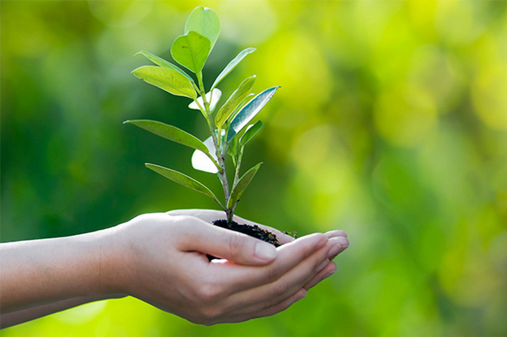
In camera coordinates, the plant stem at <217, 147> has a depth of 37.7 cm.
The range from the camera to the sapling at <206, 102> is 37.6 cm.
Pixel <259, 258> has a depth from the camera of 31.2 cm.
The estimated depth of pixel <294, 275> from the camera is 33.1 cm.
Looking through the camera, pixel <299, 256> is about 32.3 cm away.
The range from the camera to pixel <63, 287> is 35.2 cm.
